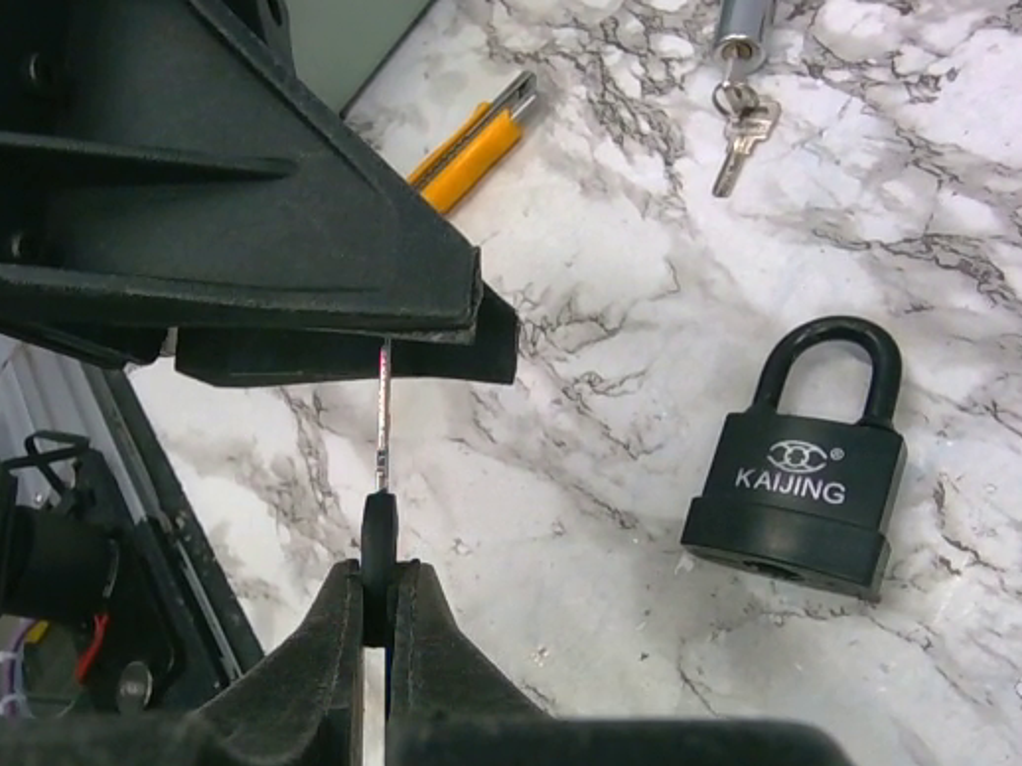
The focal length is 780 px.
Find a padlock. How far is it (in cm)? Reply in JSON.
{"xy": [794, 508], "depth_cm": 22.9}
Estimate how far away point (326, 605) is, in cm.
11.9
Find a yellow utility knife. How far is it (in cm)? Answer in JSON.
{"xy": [490, 133], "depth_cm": 37.0}
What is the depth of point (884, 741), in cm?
22.2
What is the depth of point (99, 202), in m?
0.128
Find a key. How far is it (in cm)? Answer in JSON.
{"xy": [748, 129], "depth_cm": 30.4}
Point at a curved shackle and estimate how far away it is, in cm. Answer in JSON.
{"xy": [859, 330], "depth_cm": 24.6}
